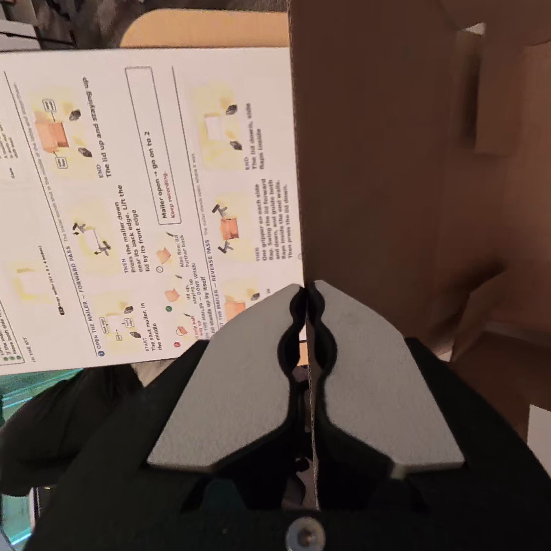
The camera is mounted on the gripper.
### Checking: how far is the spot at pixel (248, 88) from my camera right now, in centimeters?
Maybe 31.5 cm.

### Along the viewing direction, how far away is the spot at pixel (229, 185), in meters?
Around 0.334 m.

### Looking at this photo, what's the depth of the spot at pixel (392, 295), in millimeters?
The camera is 203 mm from the spot at pixel (392, 295).

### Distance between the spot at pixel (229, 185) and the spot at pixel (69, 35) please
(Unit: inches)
It comes to 203.6 in.

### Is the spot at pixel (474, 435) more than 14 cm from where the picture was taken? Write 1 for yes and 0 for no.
0

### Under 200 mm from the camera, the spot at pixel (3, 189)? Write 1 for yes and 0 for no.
0

